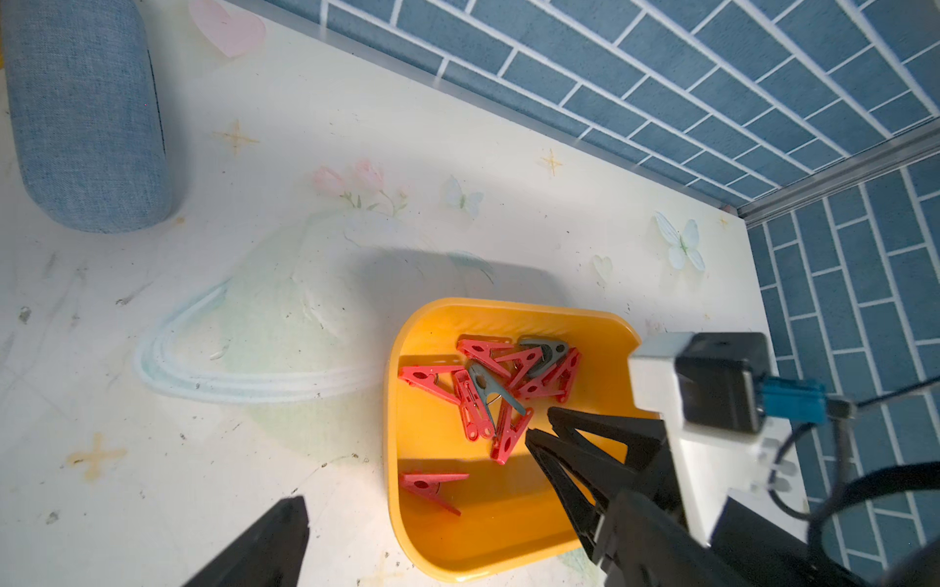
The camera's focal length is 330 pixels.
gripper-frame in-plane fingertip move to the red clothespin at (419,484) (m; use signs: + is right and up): -0.031, -0.137
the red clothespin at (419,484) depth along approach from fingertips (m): 0.108
